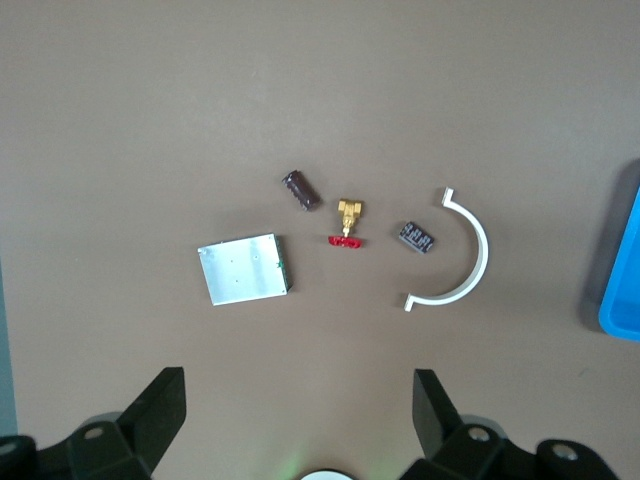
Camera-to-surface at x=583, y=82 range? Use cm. 53.2 cm
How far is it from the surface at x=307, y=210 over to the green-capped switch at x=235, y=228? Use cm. I don't see any green-capped switch in this image.
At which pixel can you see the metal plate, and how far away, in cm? x=243, y=268, 61.8 cm
